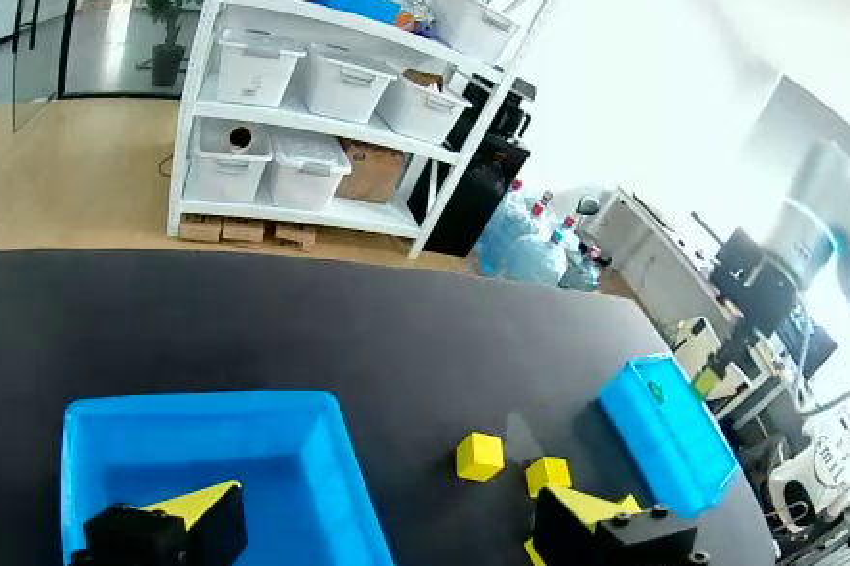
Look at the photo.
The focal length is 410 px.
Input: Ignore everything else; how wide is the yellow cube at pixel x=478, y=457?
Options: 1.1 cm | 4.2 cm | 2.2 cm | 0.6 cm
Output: 4.2 cm
